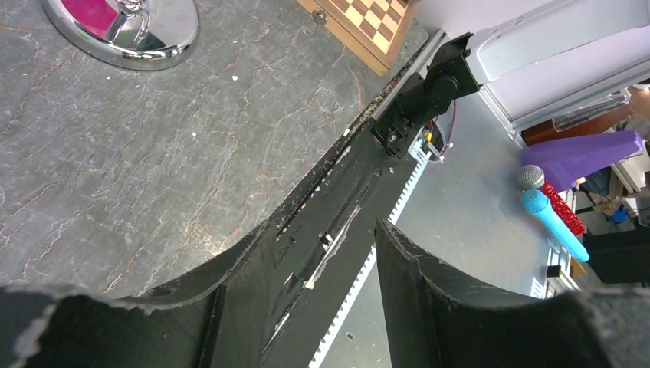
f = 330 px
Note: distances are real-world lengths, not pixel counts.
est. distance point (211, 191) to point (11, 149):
166 millimeters.
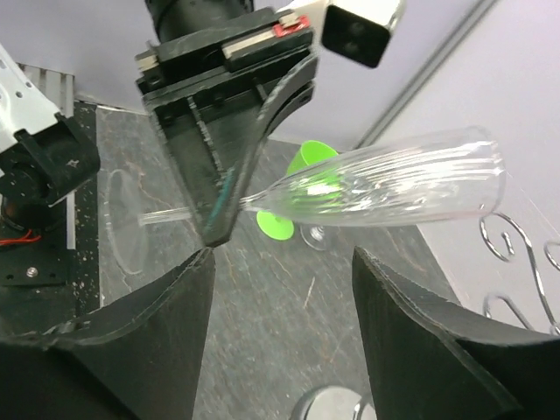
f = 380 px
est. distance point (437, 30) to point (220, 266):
702 millimeters.
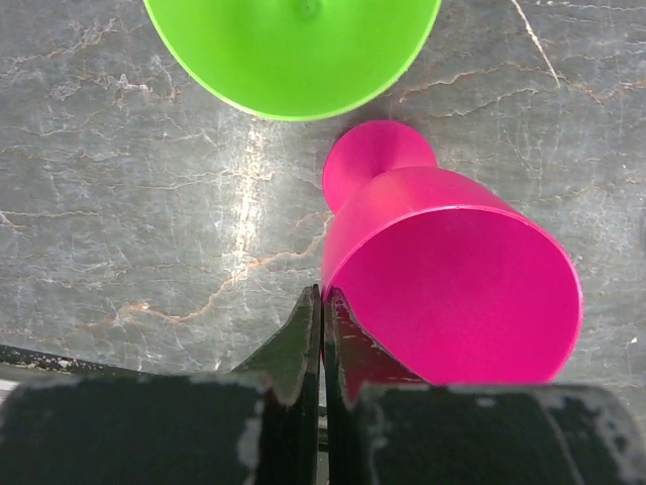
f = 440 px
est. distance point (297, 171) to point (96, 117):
137 millimeters.
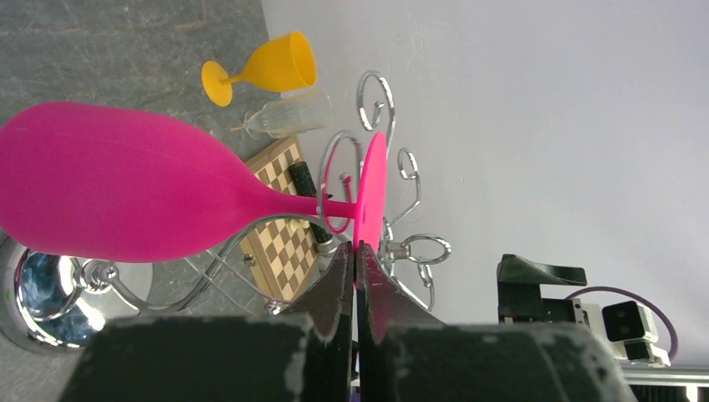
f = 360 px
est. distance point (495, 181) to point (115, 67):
705 millimeters.
